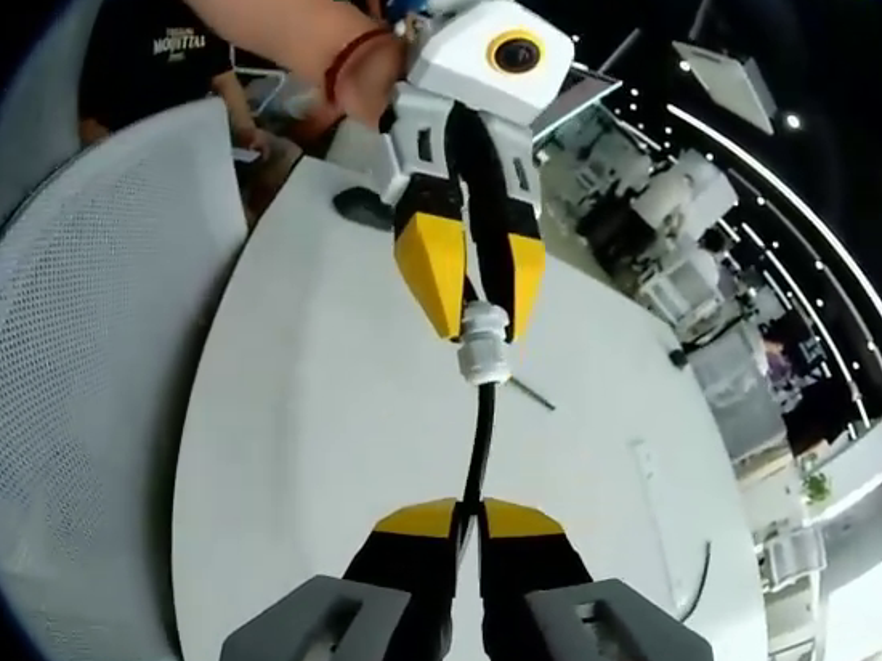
The true width of the gland is 1.8cm.
The object referred to as the gland is roughly 3.1cm long.
The gland has a depth from the camera of 12.3cm.
